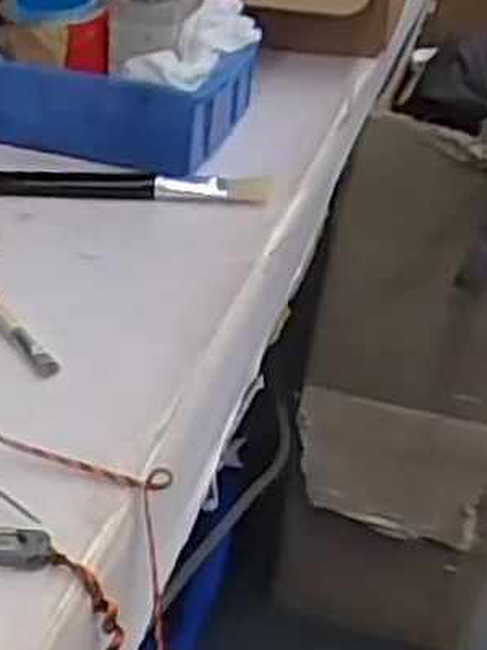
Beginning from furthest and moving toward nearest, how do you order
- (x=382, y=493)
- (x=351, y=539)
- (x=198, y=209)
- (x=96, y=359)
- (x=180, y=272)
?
(x=351, y=539) > (x=382, y=493) > (x=198, y=209) > (x=180, y=272) > (x=96, y=359)

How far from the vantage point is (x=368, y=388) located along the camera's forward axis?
1.15m

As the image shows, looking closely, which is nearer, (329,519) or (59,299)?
(59,299)

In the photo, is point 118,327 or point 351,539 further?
point 351,539

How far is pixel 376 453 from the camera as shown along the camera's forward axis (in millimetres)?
1186

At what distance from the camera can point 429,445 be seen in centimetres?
117.8

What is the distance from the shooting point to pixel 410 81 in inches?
50.05

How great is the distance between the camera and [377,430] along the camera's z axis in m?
1.18

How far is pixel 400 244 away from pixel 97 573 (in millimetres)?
635

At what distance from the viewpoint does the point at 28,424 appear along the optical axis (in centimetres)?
49.6

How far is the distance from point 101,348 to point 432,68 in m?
0.80

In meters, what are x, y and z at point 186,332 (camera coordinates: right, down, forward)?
(-0.031, 0.004, 0.578)

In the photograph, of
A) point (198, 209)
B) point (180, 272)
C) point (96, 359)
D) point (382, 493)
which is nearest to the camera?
point (96, 359)

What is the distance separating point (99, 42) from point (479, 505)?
2.255 ft

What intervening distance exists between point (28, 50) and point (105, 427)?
375mm

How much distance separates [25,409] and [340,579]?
2.998 feet

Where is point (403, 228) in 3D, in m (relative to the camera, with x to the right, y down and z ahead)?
(0.148, -0.088, 1.009)

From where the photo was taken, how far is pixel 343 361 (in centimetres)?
111.6

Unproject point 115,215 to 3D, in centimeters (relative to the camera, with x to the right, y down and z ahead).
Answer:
(-8.2, -6.9, 67.8)

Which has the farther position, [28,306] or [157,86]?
[157,86]

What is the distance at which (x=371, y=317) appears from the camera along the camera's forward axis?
3.537ft

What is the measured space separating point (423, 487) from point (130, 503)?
0.78m

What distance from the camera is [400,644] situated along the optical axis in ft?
4.52
